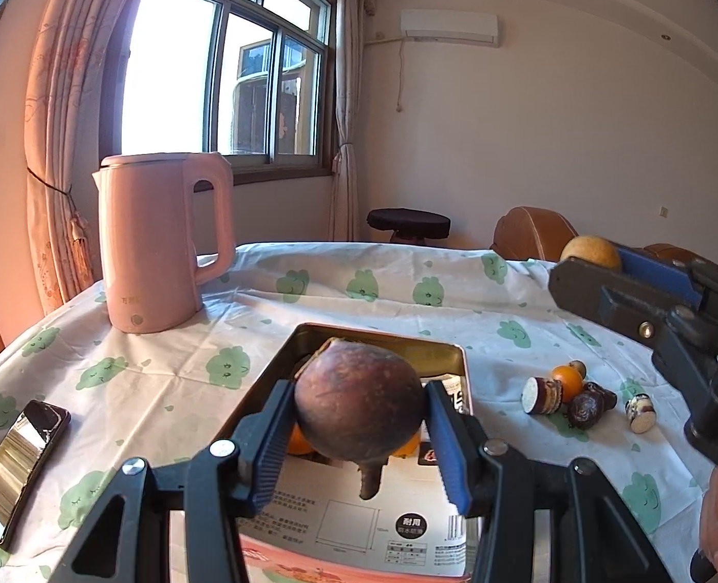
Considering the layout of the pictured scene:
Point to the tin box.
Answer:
(458, 363)

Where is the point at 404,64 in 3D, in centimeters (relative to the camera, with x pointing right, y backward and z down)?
(37.7, -209.5, -189.7)

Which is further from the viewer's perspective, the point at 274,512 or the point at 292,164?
the point at 292,164

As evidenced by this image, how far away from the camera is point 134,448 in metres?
0.17

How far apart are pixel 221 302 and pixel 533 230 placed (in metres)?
1.39

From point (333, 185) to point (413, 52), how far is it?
137.9 centimetres

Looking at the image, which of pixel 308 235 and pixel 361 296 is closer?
pixel 361 296

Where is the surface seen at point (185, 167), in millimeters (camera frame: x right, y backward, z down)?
(-202, -308, -148)

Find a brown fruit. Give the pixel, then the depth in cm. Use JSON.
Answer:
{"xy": [361, 406], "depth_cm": 9.3}

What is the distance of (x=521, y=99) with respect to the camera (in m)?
1.90

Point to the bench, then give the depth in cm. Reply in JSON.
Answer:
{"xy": [409, 220], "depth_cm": 204.3}

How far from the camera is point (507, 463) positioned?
66 millimetres

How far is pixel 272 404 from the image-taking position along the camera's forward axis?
3.79 inches

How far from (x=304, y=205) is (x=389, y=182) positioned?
32.70 inches

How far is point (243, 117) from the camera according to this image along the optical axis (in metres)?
1.46

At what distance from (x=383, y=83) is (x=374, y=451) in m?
2.79

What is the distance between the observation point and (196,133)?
1.18 m

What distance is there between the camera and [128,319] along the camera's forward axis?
308mm

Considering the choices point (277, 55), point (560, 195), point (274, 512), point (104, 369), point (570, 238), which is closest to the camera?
point (274, 512)

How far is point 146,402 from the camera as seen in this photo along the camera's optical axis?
217 millimetres
